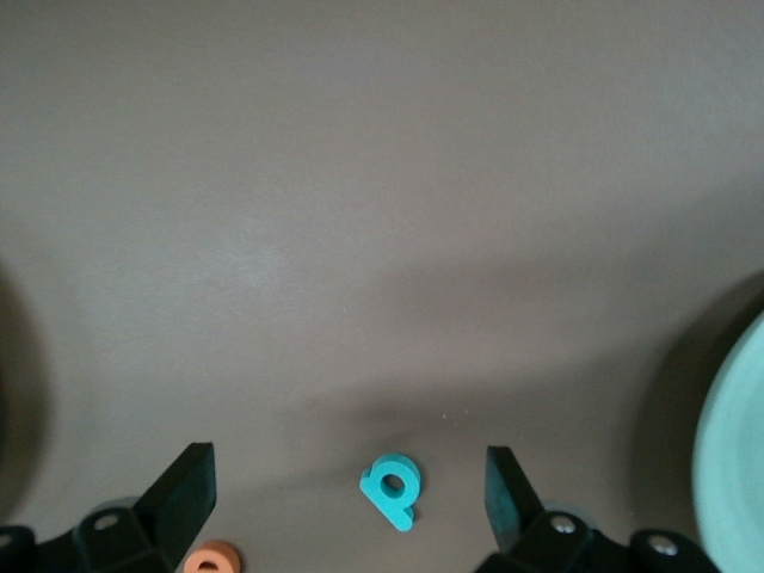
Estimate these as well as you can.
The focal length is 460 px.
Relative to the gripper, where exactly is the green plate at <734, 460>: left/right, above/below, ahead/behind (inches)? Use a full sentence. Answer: Getting the fingertips onto the green plate at <734, 460> requires moving 6.1 in right, 0.6 in down and 0.9 in forward.
